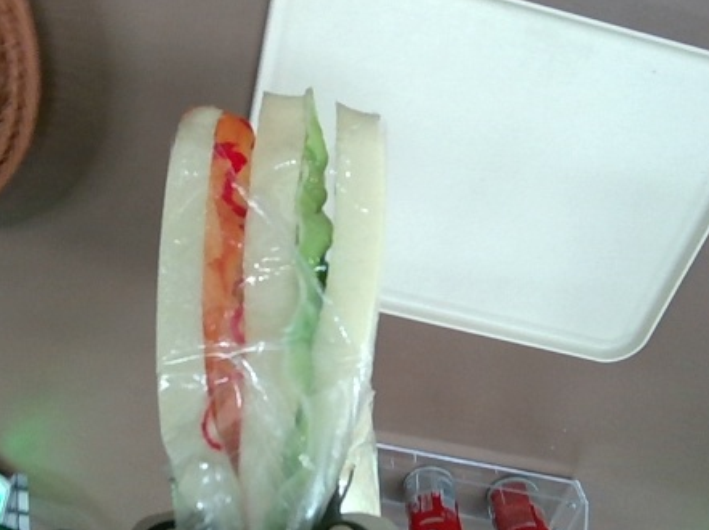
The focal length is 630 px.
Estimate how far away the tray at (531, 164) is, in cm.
50.8
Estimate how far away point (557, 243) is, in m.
0.52
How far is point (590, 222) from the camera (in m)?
0.51
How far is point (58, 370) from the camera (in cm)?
61.3
